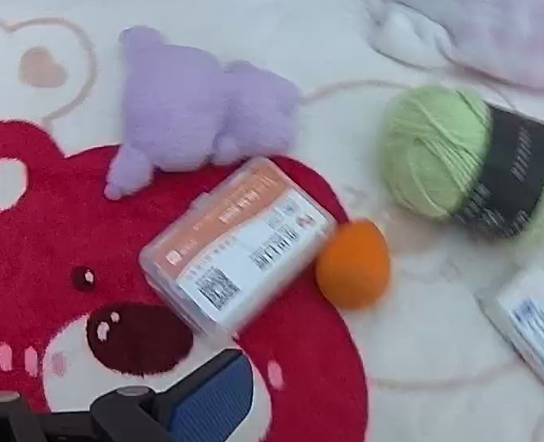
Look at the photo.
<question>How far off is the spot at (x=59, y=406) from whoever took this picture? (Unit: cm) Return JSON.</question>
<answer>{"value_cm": 26.9}</answer>
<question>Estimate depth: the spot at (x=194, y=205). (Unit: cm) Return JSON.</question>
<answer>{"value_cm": 32.6}</answer>
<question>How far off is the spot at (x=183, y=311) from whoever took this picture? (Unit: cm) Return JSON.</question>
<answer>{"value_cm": 28.0}</answer>
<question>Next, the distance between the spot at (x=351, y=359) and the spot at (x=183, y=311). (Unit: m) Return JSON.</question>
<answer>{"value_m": 0.092}</answer>
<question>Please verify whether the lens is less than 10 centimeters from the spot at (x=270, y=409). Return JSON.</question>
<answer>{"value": false}</answer>
